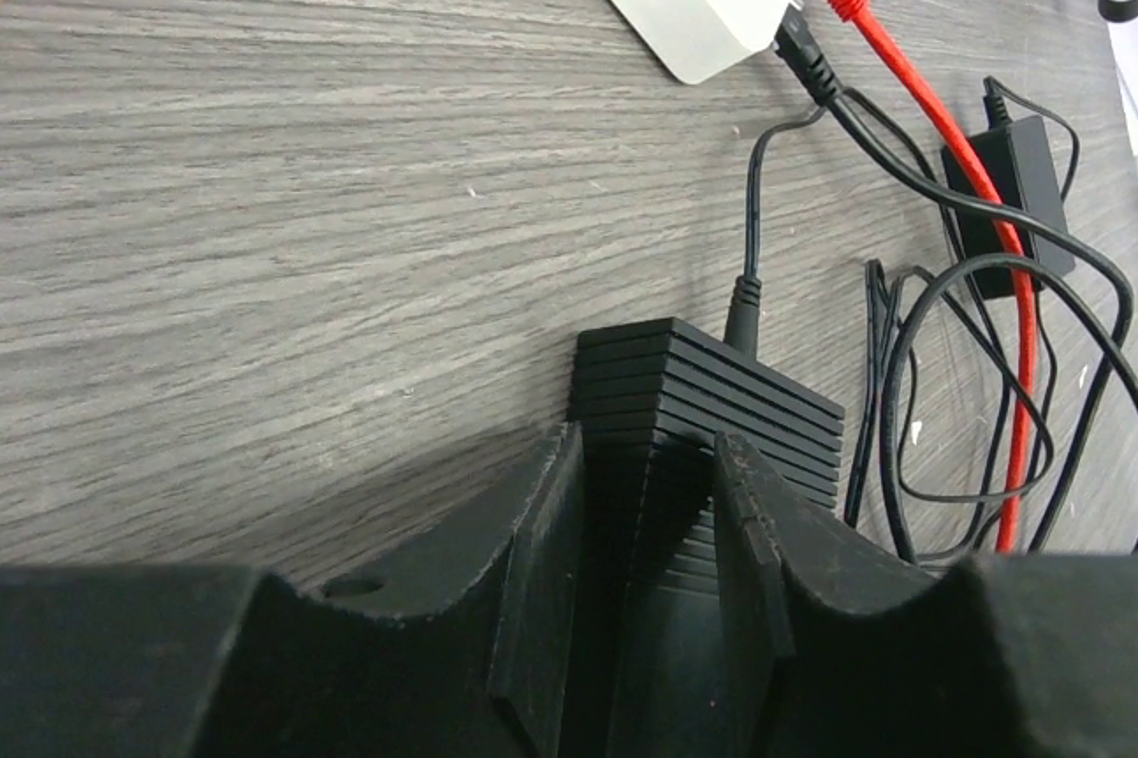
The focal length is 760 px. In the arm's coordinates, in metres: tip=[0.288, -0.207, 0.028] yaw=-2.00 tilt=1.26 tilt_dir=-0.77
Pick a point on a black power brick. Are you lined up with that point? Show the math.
Black power brick: at (1013, 150)
Going straight down, the gripper lands at: (646, 447)
Offset right in the picture ≈ 0.198 m
Offset up in the picture ≈ 0.140 m
Picture right, in the arm's axes = (cos(yaw), sin(yaw)) = (cos(-2.00), sin(-2.00)) = (-0.416, -0.909)
Picture up, in the arm's axes = (-sin(yaw), cos(yaw)) = (0.909, -0.416)
Move = offset right · picture right + offset up · picture up = 0.198 · (-0.416, -0.909) + 0.140 · (0.909, -0.416) = (0.045, -0.238) m
New position = tip + move = (0.288, -0.207) + (0.045, -0.238) = (0.333, -0.445) m
Length of the move = √(0.045² + (-0.238)²) = 0.242 m
Lined up (within 0.02 m)? 0.242 ≥ 0.02, so no
